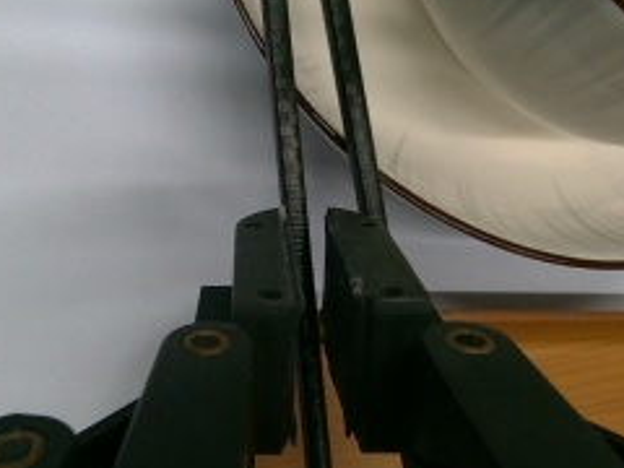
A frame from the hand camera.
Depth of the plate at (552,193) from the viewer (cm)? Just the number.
15.5
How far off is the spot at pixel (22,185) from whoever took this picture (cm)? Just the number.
12.5
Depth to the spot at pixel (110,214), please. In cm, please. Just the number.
13.0
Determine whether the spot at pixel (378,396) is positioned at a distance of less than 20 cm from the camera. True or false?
true
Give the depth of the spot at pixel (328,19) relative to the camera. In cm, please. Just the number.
10.7
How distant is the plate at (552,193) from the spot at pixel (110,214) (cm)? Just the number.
11.4
